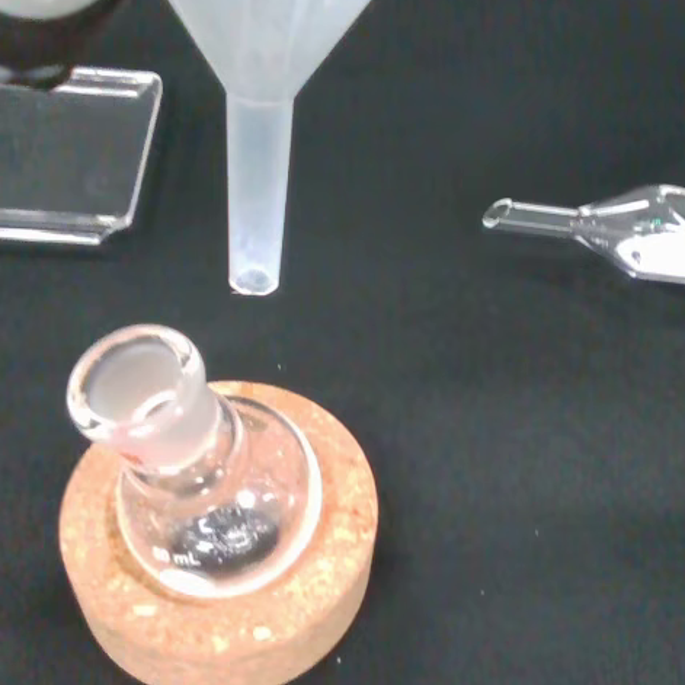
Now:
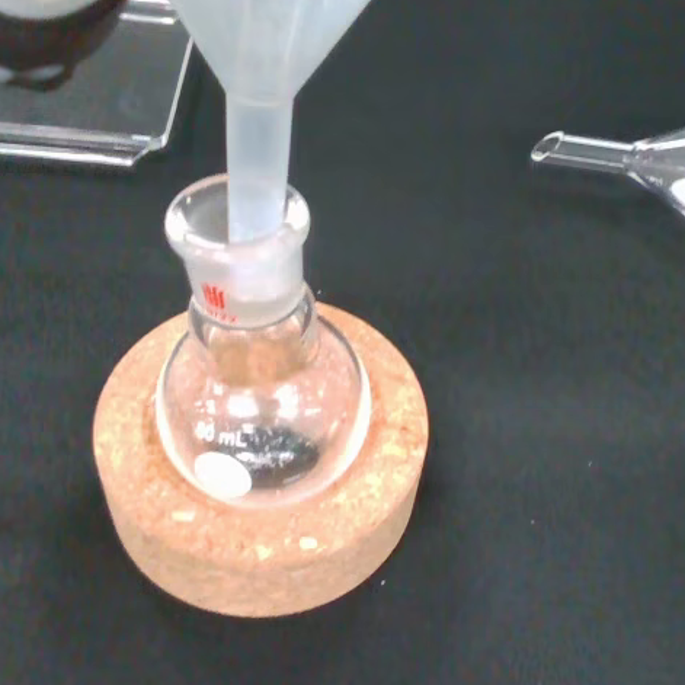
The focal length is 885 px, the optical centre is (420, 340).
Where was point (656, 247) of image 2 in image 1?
[602, 310]
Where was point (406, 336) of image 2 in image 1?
[363, 409]
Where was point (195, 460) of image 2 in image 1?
[155, 556]
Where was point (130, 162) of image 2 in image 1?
[97, 240]
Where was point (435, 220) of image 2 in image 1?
[391, 289]
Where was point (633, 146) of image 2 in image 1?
[578, 211]
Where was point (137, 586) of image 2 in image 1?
[105, 671]
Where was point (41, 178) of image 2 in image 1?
[10, 260]
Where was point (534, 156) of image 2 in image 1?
[485, 222]
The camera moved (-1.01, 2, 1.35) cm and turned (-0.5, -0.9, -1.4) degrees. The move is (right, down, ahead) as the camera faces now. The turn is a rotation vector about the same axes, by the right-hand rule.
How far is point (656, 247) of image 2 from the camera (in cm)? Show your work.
In image 1: (602, 310)
Lens distortion: small
Corrected for the turn = (602, 310) rotated by (0.5, 0.9, 1.4) degrees = (617, 307)
Disparity in y = 307 - 247 = 60 px
Pixels from centre = 307 - 340 = -33 px
Depth = (focal length · move down - pixels from centre · move ahead) / disparity = (885 · 2 - (-33) · 1.35) / 60 = (1770 - (-44.55)) / 60 = 1814.55 / 60 = 30.2 cm
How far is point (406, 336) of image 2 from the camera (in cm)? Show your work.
In image 1: (363, 409)
Lens distortion: small
Corrected for the turn = (363, 409) rotated by (0.5, 0.9, 1.4) degrees = (375, 400)
Disparity in y = 400 - 336 = 64 px
Pixels from centre = 400 - 340 = 60 px
Depth = (focal length · move down - pixels from centre · move ahead) / disparity = (885 · 2 - 60 · 1.35) / 64 = (1770 - 81) / 64 = 1689 / 64 = 26.4 cm
